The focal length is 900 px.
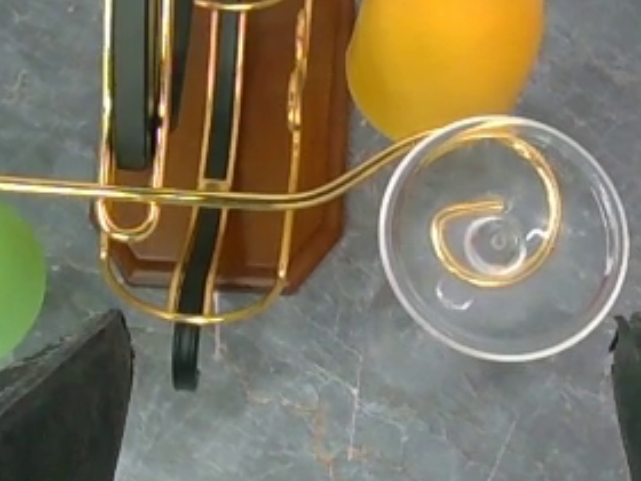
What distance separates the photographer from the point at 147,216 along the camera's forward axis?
0.827 ft

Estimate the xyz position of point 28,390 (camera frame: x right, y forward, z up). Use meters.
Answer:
(-0.035, 0.111, -0.018)

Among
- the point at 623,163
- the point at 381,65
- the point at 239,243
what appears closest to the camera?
the point at 381,65

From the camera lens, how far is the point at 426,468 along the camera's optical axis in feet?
1.546

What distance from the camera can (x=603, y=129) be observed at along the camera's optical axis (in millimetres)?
525

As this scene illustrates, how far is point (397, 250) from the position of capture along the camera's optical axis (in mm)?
250

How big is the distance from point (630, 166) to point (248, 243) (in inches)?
9.04

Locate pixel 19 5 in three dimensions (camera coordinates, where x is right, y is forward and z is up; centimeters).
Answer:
(-17.9, 54.5, 14.0)

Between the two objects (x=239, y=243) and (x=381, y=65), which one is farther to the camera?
(x=239, y=243)

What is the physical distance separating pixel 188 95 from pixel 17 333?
179 mm

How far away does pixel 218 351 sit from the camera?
0.488 meters

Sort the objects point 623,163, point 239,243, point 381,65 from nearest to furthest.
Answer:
point 381,65
point 239,243
point 623,163

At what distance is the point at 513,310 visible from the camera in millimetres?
245

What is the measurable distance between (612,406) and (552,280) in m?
0.265

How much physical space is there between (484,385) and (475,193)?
0.251 meters

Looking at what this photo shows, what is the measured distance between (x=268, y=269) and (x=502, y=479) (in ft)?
0.549

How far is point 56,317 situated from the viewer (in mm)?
493

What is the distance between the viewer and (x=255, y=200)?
25.1 cm

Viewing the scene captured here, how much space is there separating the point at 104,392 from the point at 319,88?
1.265 feet

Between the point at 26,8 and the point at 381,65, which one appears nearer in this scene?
the point at 381,65

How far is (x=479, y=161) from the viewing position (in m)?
0.254

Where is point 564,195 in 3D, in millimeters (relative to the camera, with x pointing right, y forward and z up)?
(70, 251, 13)
